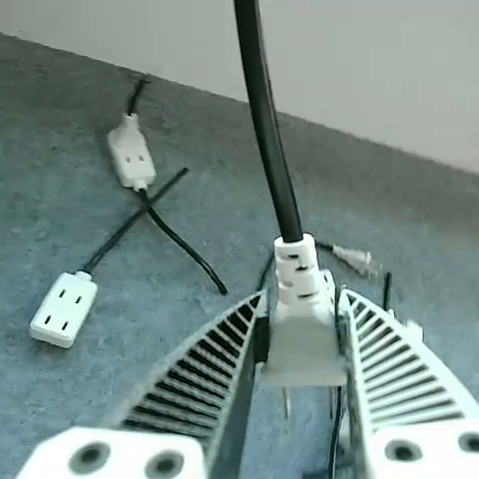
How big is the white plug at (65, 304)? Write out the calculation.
True size ≈ 5.6 cm
Edge pixels: (47, 341), (82, 271)
Size in the image = √((82 − 47)² + (341 − 271)²) = 78 px
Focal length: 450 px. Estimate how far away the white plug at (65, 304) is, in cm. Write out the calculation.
Distance = focal length × true size / size in the image = 450 × 5.6 / 78 = 32.3 cm
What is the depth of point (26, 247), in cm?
35.2
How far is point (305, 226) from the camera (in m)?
0.471
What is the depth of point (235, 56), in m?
0.470
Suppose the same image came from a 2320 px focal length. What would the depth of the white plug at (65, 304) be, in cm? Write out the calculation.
Distance = focal length × true size / size in the image = 2320 × 5.6 / 78 = 166.6 cm
